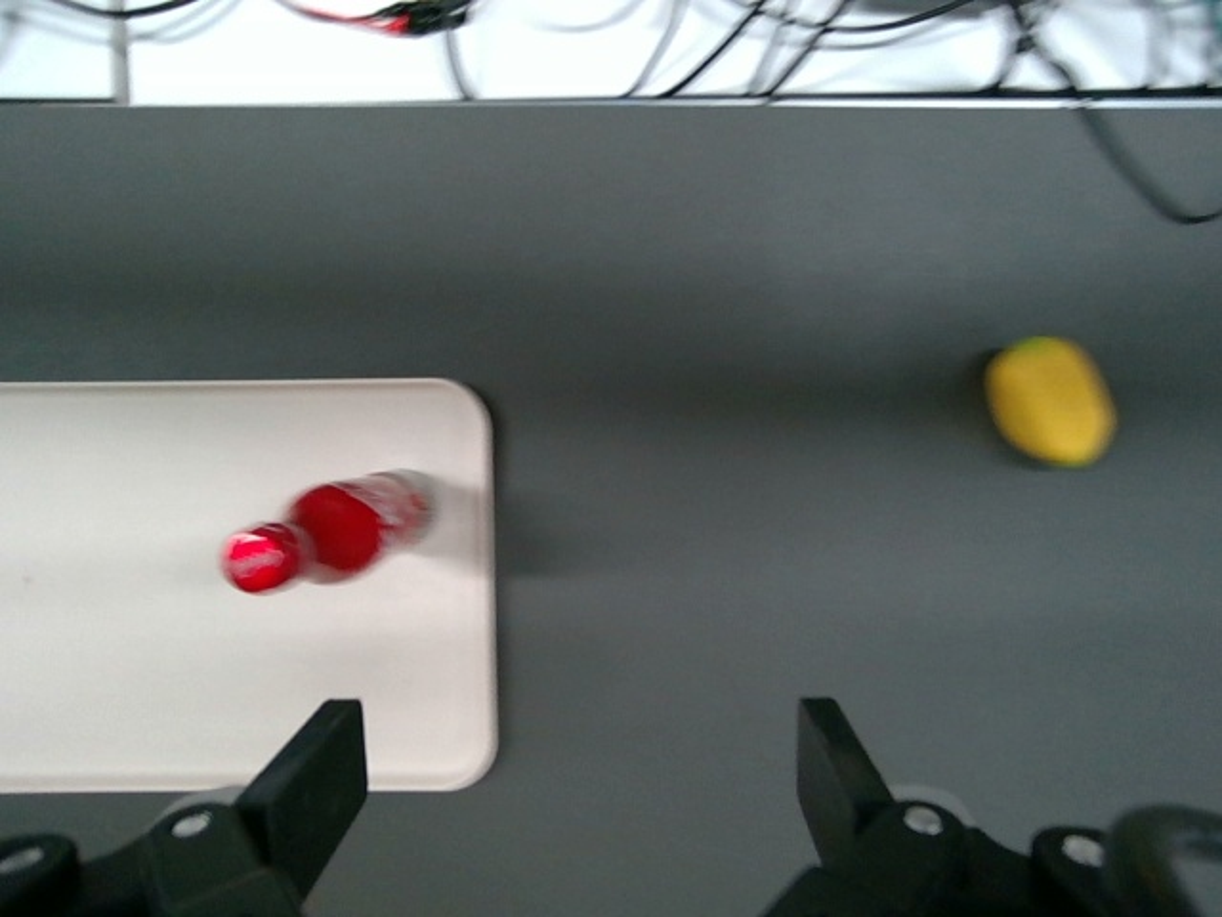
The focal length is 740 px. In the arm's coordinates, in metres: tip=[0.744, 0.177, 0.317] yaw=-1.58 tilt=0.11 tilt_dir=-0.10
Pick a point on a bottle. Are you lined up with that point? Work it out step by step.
Bottle: pixel (340, 524)
Going straight down, the gripper lands at: (604, 529)
Error right in the picture ≈ -0.118 m
Error up in the picture ≈ 0.021 m
Picture right, in the arm's axes = (cos(yaw), sin(yaw)) = (cos(-1.58), sin(-1.58)) = (-0.009, -1.000)
Picture up, in the arm's axes = (-sin(yaw), cos(yaw)) = (1.000, -0.009)
Move = error right × picture right + error up × picture up = -0.118 × (-0.009, -1.000) + 0.021 × (1.000, -0.009) = (0.022, 0.118) m
Goal = tip + move = (0.744, 0.177) + (0.022, 0.118) = (0.766, 0.295) m
Length of the move = √(0.022² + 0.118²) = 0.120 m
Lined up (within 0.02 m)? 0.120 ≥ 0.02, so no
